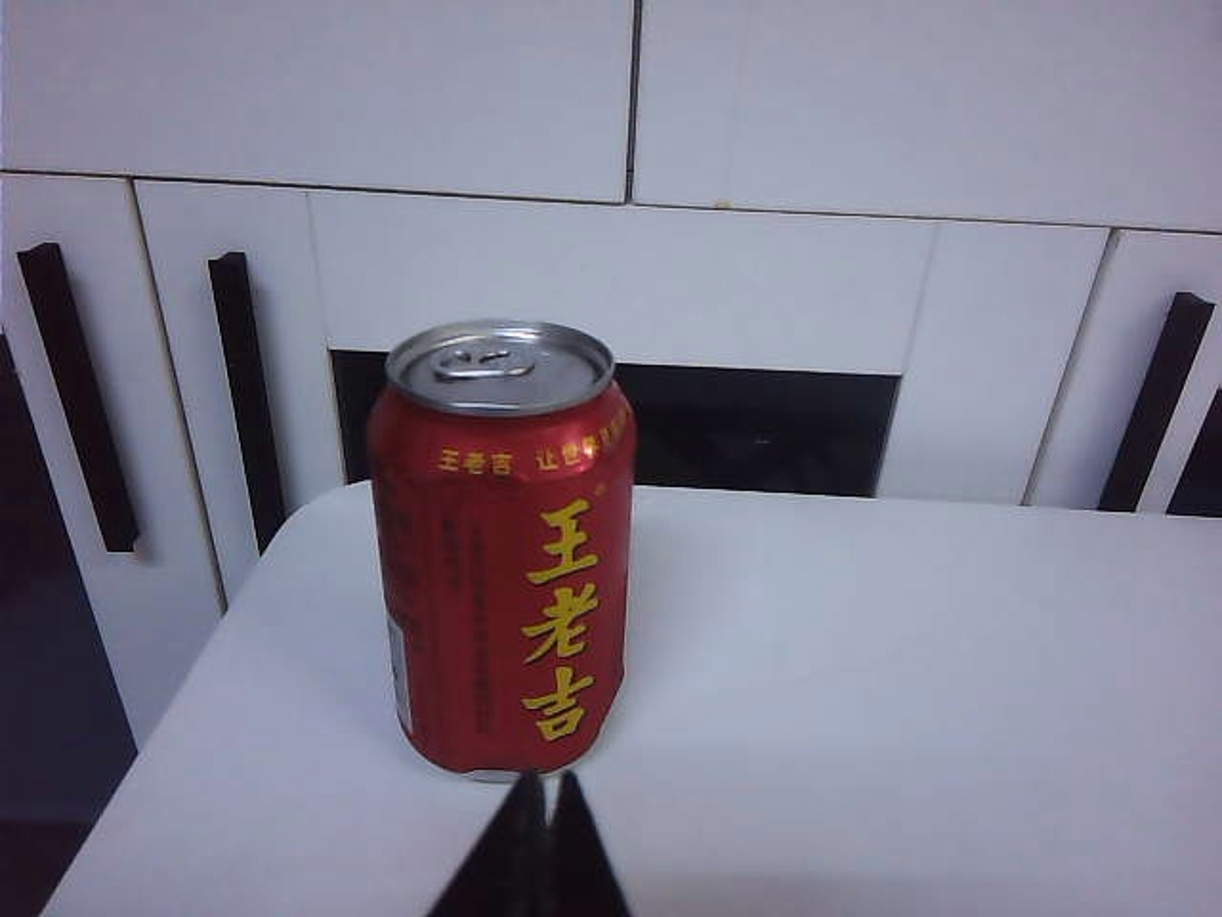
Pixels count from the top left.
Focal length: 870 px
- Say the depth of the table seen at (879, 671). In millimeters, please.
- 281 millimeters
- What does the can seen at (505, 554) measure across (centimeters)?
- 6.0 centimeters
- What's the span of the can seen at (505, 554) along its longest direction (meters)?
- 0.118 meters
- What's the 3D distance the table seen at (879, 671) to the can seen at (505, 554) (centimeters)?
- 14.8 centimeters
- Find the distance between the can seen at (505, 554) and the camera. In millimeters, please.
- 194 millimeters
